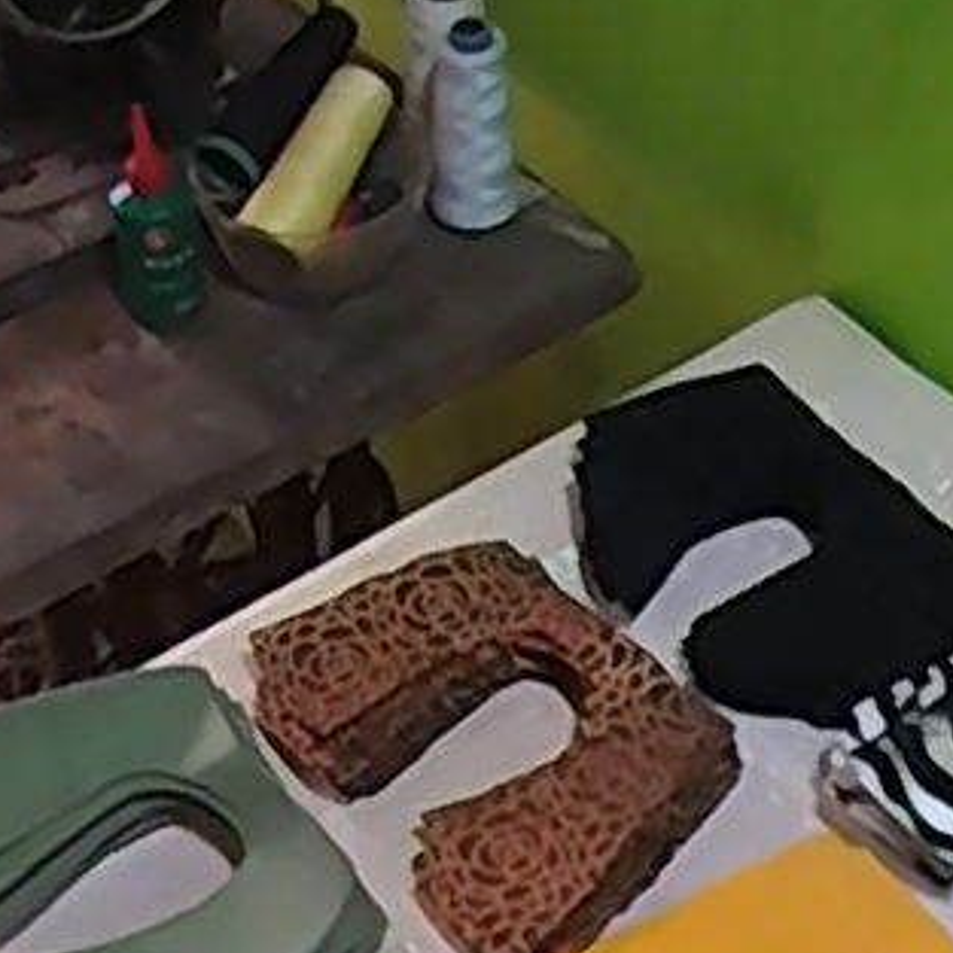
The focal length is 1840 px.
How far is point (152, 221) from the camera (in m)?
0.89
